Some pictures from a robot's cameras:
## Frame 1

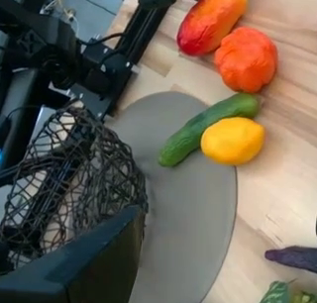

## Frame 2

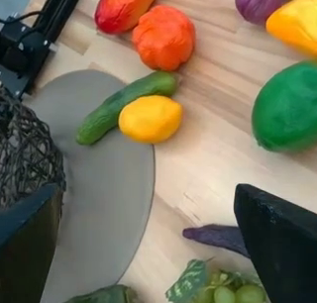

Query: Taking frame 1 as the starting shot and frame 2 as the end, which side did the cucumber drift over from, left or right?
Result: Right
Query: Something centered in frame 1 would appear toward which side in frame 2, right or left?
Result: Left
